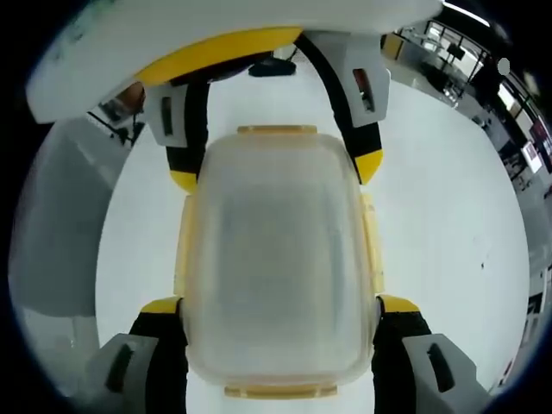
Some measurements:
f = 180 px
depth from camera for the point at <234, 122>
Answer: About 23.7 centimeters.
depth from camera for the point at <262, 103>
Answer: About 25.5 centimeters.
depth from camera for the point at <153, 211>
Answer: About 18.2 centimeters.
depth from camera for the point at <406, 268>
Answer: About 15.6 centimeters.
depth from camera for the point at <290, 89>
Answer: About 27.7 centimeters.
depth from camera for the point at <417, 170>
Answer: About 20.9 centimeters.
